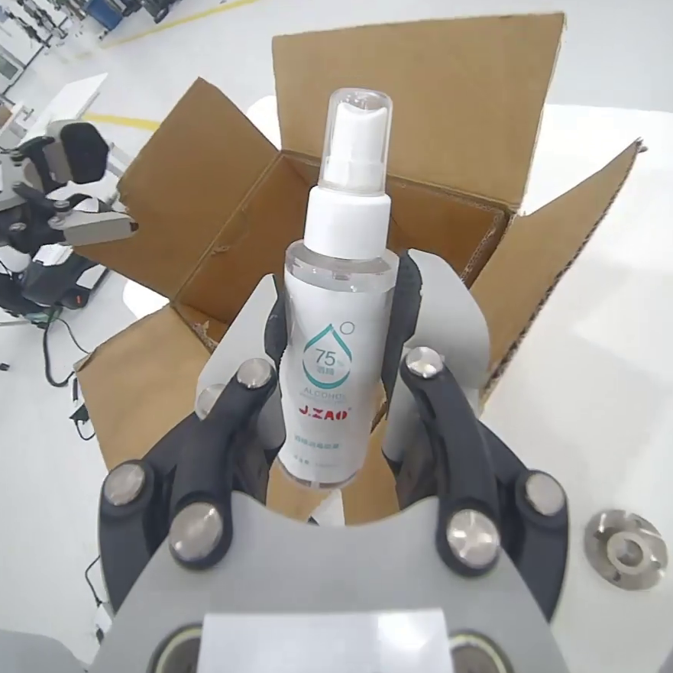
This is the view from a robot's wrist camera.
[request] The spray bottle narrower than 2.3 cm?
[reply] Nope
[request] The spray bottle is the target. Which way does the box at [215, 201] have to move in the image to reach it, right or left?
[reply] Right
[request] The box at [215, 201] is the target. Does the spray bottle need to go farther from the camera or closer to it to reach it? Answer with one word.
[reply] Farther
